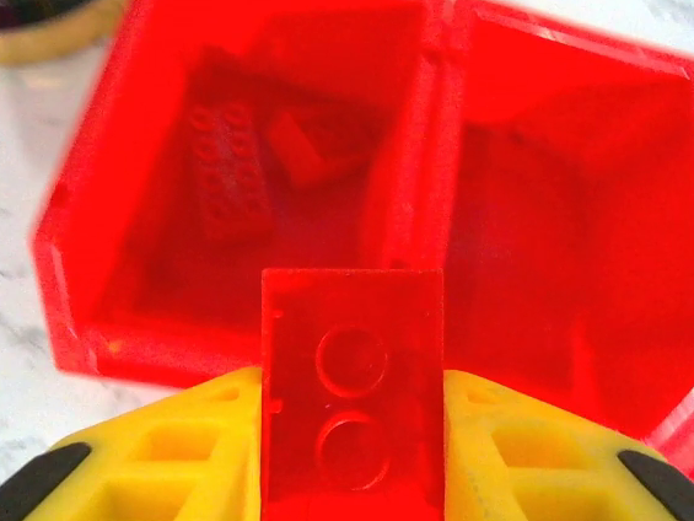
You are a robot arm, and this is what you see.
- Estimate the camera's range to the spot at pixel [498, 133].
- 26.8 cm.
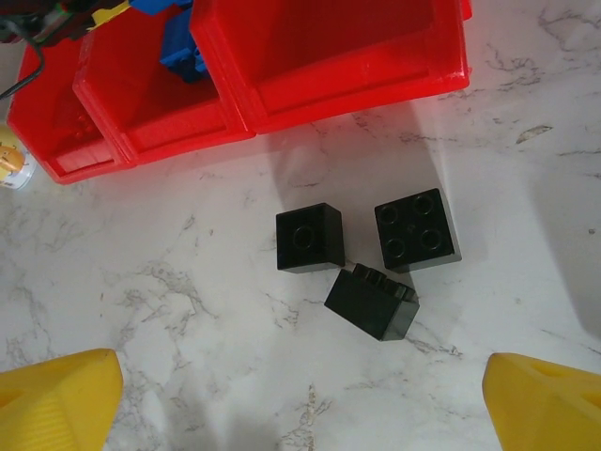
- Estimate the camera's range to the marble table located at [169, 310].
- 27.2 cm.
